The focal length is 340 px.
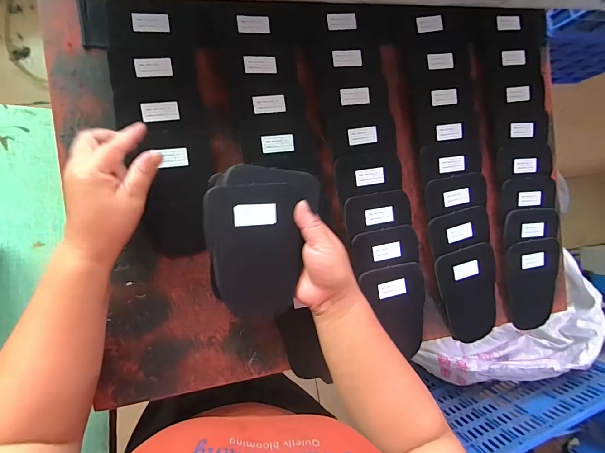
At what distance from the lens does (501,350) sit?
1.052 metres

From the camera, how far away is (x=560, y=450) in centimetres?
116.4

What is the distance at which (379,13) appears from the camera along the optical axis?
1.524 feet

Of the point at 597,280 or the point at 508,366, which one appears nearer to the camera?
the point at 508,366

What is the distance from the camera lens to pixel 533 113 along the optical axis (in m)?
0.522

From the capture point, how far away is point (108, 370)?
401 millimetres

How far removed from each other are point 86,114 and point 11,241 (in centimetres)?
20.8

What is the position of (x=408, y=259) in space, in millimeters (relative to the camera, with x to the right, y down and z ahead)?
(146, 46, 476)

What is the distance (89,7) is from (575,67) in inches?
66.59

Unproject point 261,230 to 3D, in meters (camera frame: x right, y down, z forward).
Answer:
(-0.043, 0.004, 0.360)

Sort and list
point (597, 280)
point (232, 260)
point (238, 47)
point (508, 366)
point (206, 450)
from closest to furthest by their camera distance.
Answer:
point (206, 450) → point (232, 260) → point (238, 47) → point (508, 366) → point (597, 280)

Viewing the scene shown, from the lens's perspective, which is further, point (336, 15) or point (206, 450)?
point (336, 15)

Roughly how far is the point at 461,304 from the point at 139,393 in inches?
17.76

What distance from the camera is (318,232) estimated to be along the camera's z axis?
35.2 cm

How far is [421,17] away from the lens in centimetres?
48.1

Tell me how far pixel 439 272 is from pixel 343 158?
21.7 cm

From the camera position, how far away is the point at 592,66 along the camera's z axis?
135.7 cm

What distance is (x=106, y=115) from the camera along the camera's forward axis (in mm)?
396

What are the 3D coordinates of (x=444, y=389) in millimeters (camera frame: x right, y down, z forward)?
(451, 520, 1098)

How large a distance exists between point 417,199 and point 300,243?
0.710ft

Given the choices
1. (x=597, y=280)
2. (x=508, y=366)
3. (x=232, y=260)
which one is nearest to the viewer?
(x=232, y=260)

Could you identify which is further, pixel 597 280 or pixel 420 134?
pixel 597 280

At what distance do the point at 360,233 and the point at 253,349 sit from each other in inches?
8.24
